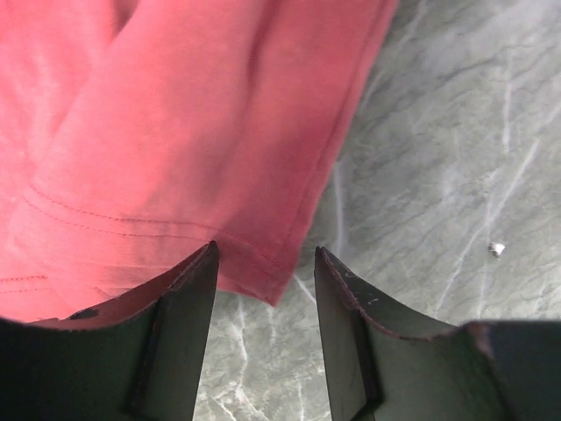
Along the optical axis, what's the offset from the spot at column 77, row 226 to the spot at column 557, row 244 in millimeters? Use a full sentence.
Relative to the spot at column 77, row 226, the spot at column 557, row 244 is further back by 48mm.
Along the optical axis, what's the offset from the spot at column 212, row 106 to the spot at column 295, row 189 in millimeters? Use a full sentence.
Relative to the spot at column 212, row 106, the spot at column 295, row 189 is further back by 29mm.
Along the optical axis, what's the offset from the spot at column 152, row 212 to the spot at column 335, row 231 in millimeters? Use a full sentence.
Relative to the spot at column 152, row 212, the spot at column 335, row 231 is further back by 27mm.
